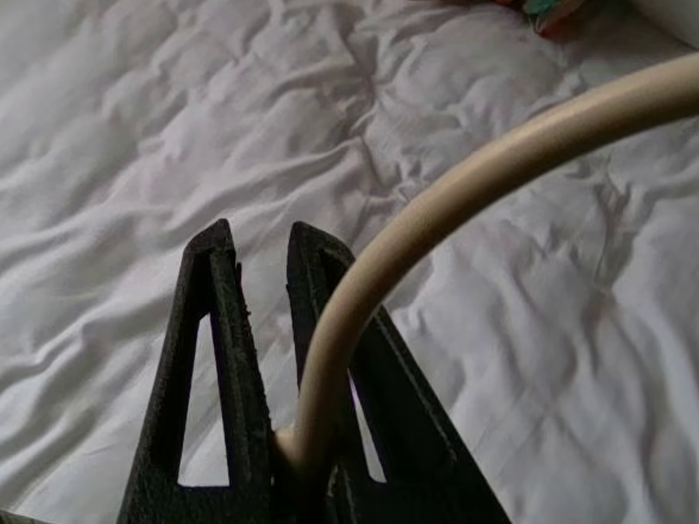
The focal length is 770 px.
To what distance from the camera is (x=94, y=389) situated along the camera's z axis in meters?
0.501

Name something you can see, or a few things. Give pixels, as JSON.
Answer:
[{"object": "hanger", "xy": [514, 145]}]

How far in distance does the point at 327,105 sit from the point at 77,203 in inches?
9.03

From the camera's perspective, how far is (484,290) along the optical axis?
59.7 centimetres

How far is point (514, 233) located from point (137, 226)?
0.293 m

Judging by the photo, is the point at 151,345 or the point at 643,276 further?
the point at 643,276

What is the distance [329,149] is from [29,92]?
257 mm

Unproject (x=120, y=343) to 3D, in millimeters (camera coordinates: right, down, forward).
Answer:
(-161, 58, 519)

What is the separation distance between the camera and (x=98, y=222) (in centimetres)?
56.3

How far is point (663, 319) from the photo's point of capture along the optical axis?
0.615 meters

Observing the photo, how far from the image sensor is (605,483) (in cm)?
53.5

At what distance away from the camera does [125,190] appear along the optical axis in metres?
0.583

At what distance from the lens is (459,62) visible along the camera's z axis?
72.5cm

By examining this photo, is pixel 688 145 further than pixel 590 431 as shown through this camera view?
Yes

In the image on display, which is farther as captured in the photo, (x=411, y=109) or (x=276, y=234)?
(x=411, y=109)

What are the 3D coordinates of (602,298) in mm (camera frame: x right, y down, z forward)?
(183, 28, 614)

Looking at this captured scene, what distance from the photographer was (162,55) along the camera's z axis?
2.170 ft

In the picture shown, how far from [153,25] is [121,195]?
188mm
